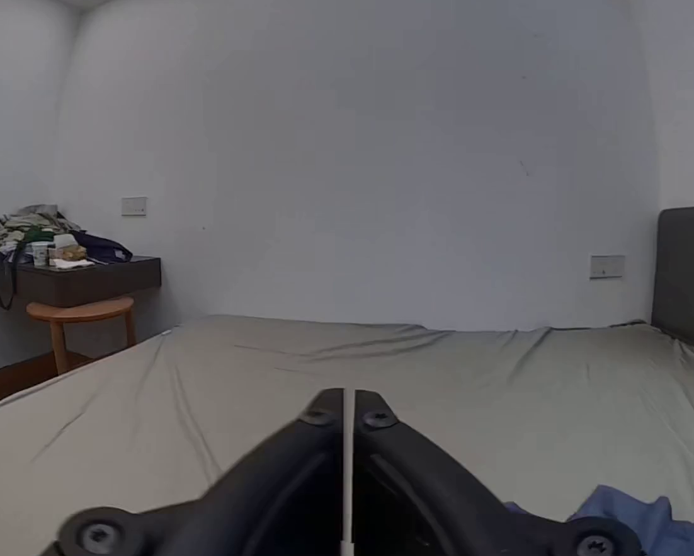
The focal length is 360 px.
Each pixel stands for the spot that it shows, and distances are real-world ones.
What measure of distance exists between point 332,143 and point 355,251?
17.79 inches

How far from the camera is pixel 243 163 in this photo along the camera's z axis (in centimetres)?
146.0

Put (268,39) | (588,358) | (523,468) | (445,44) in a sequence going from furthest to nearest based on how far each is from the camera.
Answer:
1. (268,39)
2. (445,44)
3. (588,358)
4. (523,468)

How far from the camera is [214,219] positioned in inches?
59.87

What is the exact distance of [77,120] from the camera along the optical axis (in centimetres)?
161.8

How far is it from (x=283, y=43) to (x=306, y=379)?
1385 millimetres

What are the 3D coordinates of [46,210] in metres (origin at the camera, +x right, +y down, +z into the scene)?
(-1.741, -0.324, 1.574)

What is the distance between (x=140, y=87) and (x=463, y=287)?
73.66 inches

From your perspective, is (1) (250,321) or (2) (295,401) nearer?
(2) (295,401)

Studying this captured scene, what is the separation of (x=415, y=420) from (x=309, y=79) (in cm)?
133.9

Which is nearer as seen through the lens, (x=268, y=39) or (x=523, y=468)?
(x=523, y=468)

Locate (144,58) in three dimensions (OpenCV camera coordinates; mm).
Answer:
(-1113, -1145, 1484)

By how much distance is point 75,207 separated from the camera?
1.687 metres

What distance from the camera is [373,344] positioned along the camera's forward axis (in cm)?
123.2

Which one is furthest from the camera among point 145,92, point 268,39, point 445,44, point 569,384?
point 145,92

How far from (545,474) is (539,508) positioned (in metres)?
0.090

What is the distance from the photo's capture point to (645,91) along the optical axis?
1.080 m

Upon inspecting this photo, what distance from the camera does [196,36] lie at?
141.8 centimetres

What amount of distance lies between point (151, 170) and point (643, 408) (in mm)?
2081

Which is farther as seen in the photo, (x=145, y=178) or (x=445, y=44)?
(x=145, y=178)

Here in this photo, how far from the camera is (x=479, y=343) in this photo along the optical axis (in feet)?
4.011

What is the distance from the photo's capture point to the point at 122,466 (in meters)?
0.511

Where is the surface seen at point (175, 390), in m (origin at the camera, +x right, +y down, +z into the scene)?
(-0.433, 0.295, 0.827)
